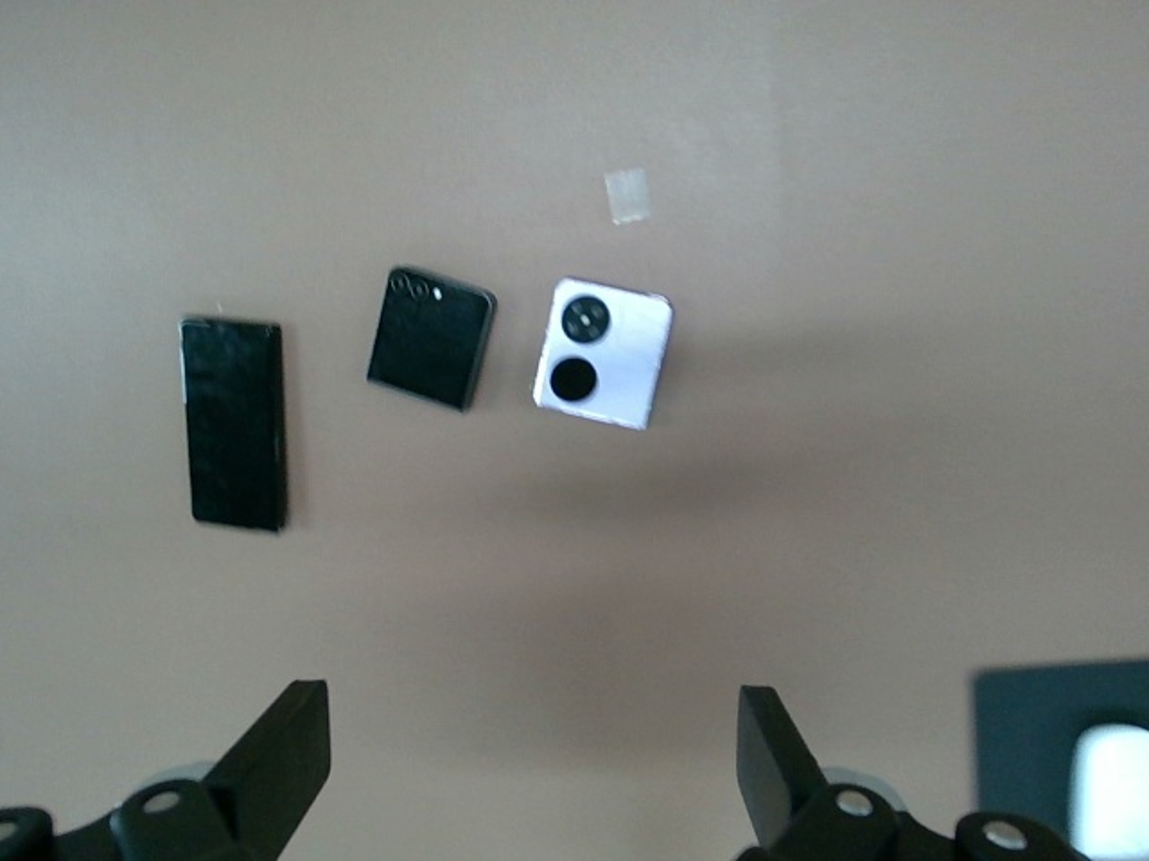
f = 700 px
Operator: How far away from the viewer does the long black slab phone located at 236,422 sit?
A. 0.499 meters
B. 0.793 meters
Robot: A
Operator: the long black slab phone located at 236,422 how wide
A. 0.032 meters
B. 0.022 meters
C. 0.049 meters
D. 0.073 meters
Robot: D
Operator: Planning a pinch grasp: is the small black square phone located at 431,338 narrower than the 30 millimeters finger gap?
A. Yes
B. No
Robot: B
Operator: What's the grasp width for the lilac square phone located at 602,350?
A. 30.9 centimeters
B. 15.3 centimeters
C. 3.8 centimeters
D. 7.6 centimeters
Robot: D
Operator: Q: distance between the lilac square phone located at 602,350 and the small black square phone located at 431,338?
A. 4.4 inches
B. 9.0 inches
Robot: A
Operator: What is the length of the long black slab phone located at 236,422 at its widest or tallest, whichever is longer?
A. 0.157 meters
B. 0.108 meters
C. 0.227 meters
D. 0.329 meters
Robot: A
